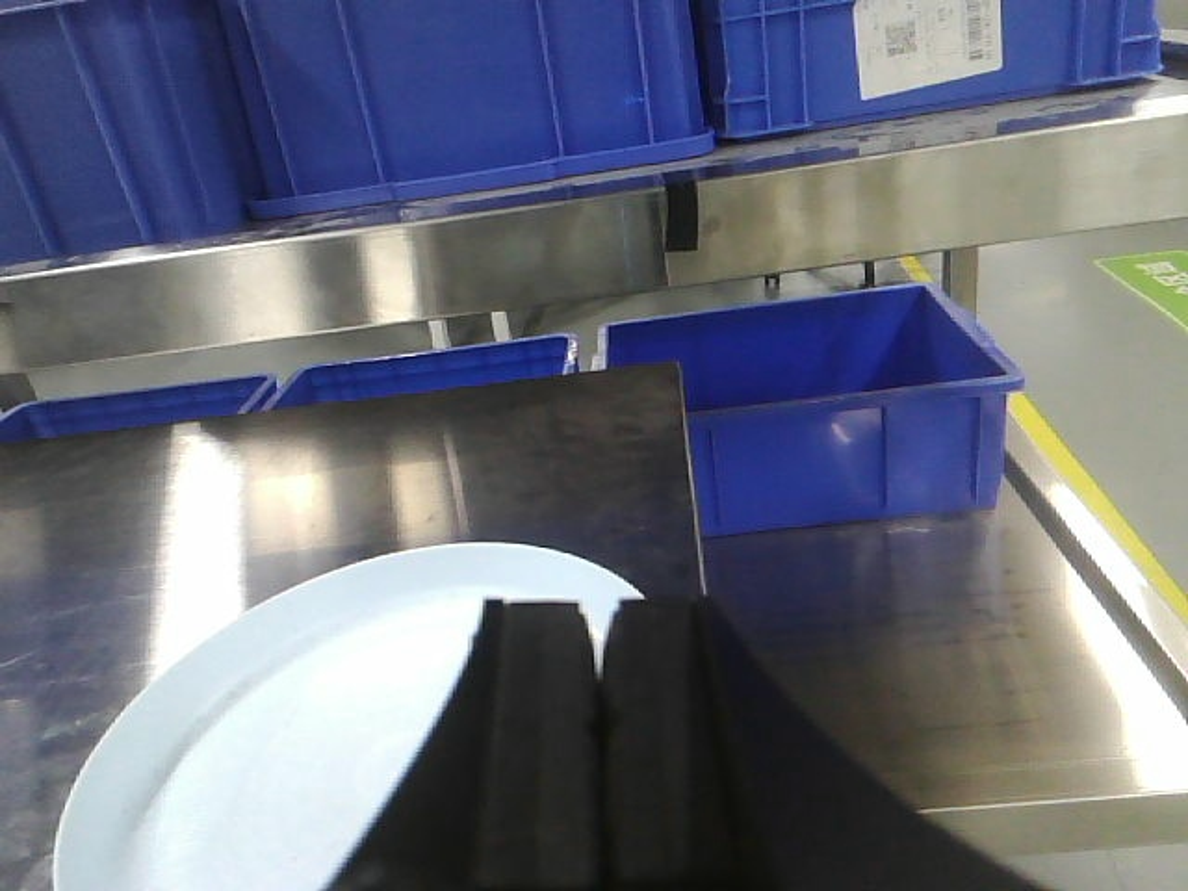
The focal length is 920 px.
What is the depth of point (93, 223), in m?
0.580
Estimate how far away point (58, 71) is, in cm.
55.7
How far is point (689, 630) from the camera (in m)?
0.106
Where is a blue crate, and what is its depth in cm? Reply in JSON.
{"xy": [843, 407], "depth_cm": 107.1}
